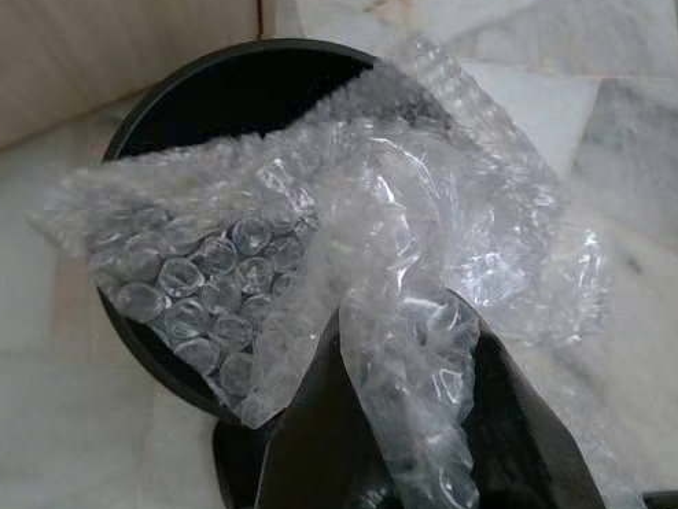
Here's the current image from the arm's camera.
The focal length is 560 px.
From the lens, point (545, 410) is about 6 centimeters away.
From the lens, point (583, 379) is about 69 centimeters away.
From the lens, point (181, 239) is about 15 centimeters away.
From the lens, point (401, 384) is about 6 centimeters away.
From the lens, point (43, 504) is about 59 centimeters away.
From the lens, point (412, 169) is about 11 centimeters away.
